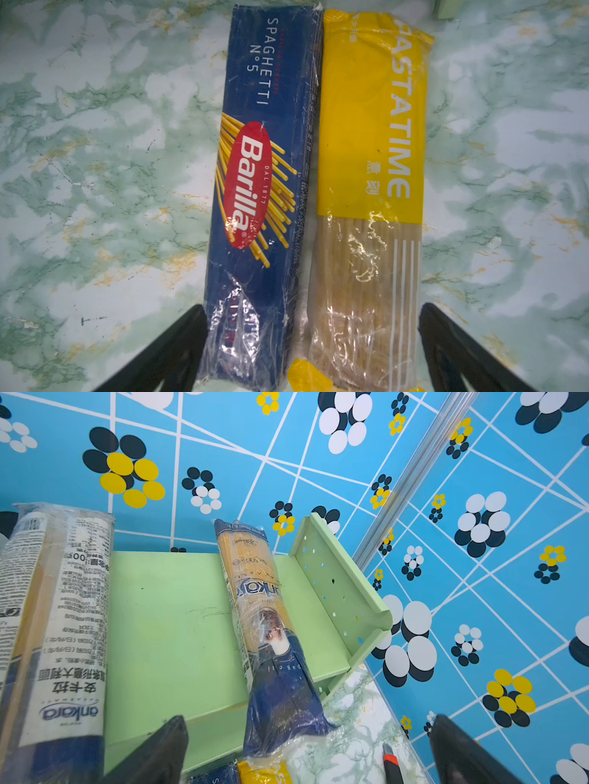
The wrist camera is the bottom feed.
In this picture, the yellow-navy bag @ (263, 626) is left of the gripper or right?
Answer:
left
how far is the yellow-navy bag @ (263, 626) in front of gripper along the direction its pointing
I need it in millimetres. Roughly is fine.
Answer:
145 millimetres
